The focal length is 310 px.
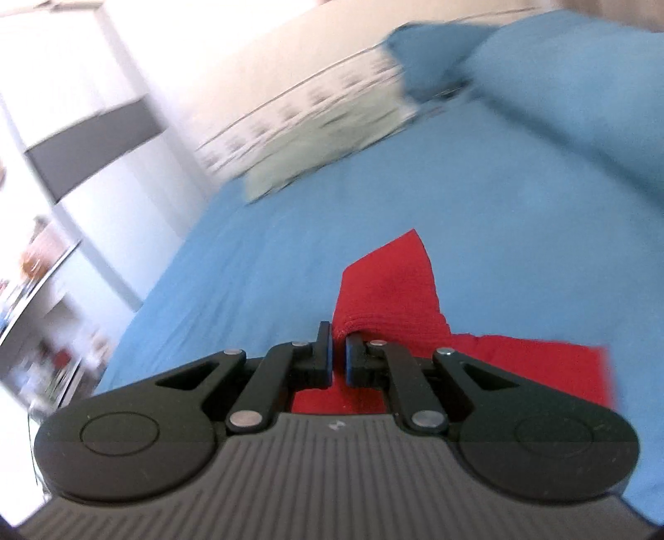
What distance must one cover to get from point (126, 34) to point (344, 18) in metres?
1.267

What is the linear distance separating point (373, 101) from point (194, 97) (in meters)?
0.922

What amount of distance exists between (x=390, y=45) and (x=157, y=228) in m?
1.267

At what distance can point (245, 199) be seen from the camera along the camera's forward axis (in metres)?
1.064

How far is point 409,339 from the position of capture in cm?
12.7

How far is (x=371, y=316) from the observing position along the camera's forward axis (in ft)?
0.429

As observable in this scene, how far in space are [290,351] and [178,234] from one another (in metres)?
1.419

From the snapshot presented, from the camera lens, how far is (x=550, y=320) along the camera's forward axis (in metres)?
0.251

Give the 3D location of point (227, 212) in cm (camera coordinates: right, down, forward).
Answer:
(-41.8, -15.5, 110.0)

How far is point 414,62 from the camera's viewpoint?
101.8cm

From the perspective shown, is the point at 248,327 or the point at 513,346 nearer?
the point at 513,346

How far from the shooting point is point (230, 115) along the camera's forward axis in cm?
128.7

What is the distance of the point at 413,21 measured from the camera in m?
0.997

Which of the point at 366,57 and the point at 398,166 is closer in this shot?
the point at 398,166

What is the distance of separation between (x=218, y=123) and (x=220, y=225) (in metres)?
0.628

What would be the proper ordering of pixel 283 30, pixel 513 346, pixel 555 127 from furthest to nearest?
1. pixel 283 30
2. pixel 555 127
3. pixel 513 346

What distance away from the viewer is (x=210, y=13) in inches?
43.07

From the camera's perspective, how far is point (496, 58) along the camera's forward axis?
58.9 centimetres

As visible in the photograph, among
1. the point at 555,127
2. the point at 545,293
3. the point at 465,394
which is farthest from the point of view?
the point at 555,127

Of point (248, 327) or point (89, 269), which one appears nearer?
point (248, 327)

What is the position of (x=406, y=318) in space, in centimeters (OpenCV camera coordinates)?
(3.0, 2.8, 13.0)

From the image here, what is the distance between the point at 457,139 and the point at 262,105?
0.948 meters

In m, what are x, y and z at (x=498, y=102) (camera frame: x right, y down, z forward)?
(0.441, -0.415, 0.687)
